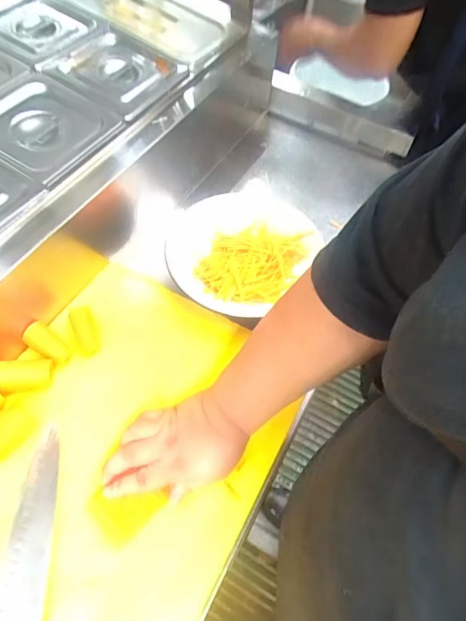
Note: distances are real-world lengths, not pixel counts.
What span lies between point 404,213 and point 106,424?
1.372 ft

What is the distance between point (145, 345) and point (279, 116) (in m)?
0.701

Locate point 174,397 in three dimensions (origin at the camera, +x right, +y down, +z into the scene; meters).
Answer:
(-0.078, 0.115, 0.563)

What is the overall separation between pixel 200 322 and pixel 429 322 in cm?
42.1

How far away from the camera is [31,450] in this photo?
1.614 ft

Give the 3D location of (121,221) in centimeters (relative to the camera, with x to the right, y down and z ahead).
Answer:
(-21.8, -17.3, 83.6)

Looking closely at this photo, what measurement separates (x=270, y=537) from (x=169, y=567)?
33.73 inches

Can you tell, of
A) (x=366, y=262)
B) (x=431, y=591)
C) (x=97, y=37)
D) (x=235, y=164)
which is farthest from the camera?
(x=235, y=164)

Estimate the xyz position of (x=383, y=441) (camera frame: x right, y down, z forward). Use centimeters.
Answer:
(9.7, 8.4, 27.5)

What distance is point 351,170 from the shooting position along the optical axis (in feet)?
2.918

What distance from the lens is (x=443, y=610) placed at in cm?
19.2

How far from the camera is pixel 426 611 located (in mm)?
199

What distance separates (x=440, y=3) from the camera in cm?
67.2

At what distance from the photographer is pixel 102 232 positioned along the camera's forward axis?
2.764 feet

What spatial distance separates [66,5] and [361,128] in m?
0.634

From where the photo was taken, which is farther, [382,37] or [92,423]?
[382,37]

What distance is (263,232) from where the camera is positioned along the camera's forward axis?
71.6 cm

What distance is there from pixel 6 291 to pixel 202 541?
1.317 feet

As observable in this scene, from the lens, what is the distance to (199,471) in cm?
45.7

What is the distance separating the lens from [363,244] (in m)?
0.349

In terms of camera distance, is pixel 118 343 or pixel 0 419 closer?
pixel 0 419

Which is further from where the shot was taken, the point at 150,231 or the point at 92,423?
the point at 150,231

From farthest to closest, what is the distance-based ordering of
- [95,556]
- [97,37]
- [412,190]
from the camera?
1. [97,37]
2. [95,556]
3. [412,190]
